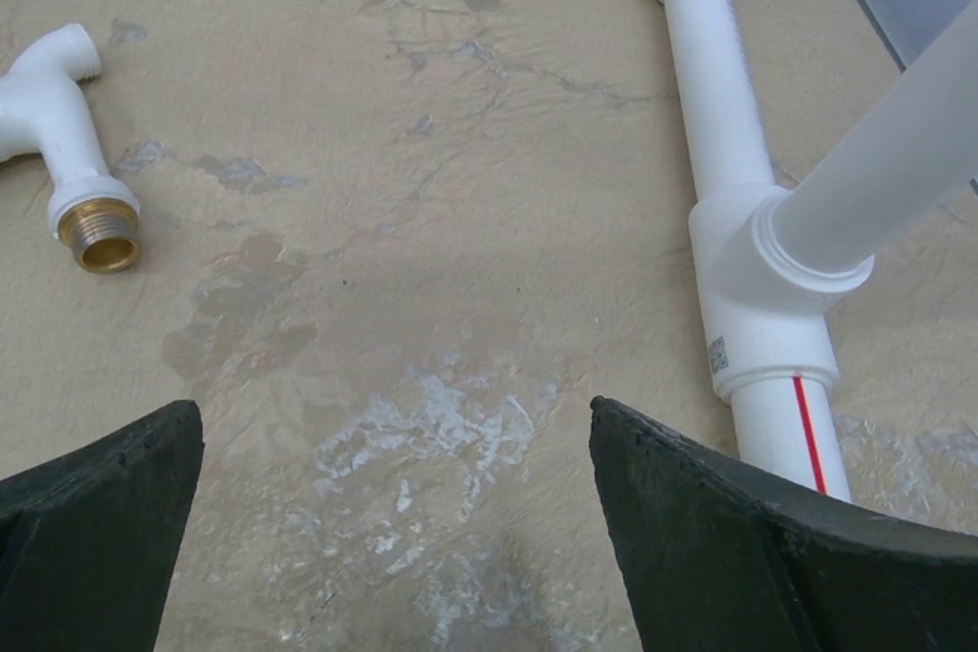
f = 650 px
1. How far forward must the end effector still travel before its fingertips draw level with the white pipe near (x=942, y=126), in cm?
Looks like 3.3 cm.
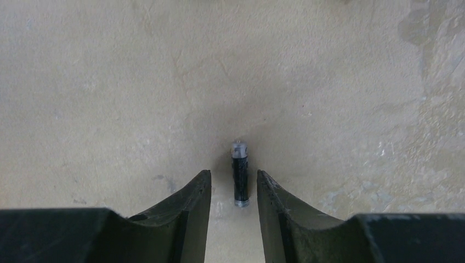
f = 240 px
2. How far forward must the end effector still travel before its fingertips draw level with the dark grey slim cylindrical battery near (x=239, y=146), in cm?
Looks like 1.5 cm.
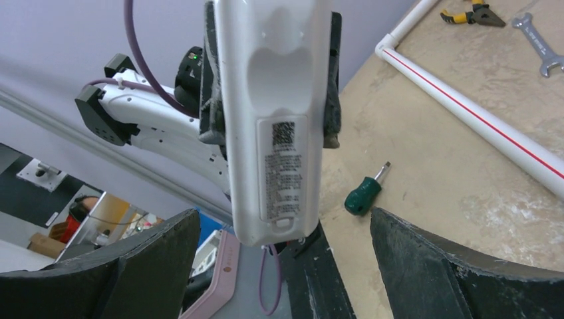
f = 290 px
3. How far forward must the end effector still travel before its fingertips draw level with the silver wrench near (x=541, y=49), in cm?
Looks like 23.9 cm.
